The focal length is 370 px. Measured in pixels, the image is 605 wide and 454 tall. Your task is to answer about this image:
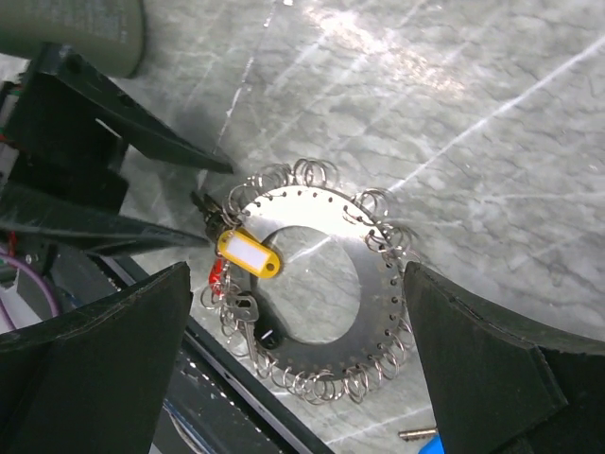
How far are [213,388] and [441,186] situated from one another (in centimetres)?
25.4

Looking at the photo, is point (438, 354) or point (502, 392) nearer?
point (502, 392)

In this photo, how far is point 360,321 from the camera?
24.8 cm

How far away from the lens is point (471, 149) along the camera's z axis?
203 millimetres

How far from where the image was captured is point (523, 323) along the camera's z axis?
0.278 ft

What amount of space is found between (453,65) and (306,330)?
0.640ft

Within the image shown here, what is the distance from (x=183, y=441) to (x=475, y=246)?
31.7 centimetres

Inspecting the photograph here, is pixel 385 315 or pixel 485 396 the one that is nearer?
pixel 485 396

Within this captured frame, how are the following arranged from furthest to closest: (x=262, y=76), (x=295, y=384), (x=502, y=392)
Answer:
(x=295, y=384), (x=262, y=76), (x=502, y=392)

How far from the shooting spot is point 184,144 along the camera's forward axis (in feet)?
0.827

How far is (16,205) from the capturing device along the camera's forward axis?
0.610ft

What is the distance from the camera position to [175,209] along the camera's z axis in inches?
12.36

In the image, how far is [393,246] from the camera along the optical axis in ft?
0.758

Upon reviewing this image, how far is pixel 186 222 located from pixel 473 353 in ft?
0.871

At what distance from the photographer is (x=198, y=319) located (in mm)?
320

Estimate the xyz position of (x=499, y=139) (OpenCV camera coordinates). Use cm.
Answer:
(10.1, -4.5, 19.6)

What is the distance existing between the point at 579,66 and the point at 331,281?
7.10 inches

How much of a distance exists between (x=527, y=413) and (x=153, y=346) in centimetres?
10.0

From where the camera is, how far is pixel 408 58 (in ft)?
0.693

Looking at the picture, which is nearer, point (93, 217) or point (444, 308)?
point (444, 308)

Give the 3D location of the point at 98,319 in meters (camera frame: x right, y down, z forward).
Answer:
(-0.051, 0.023, 0.089)

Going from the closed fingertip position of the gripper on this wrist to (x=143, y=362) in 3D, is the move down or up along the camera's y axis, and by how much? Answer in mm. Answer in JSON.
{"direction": "down", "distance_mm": 22}

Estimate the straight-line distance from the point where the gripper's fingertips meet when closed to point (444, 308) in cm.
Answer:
6.2

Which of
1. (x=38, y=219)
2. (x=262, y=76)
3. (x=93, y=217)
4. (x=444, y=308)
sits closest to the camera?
(x=444, y=308)

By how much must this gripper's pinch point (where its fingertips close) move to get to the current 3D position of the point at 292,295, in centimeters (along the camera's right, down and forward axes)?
(-0.7, 3.3, 12.2)

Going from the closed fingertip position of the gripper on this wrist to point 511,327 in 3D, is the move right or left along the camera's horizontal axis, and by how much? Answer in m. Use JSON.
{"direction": "right", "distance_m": 0.050}

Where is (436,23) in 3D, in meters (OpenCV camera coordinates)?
(0.070, -0.111, 0.202)
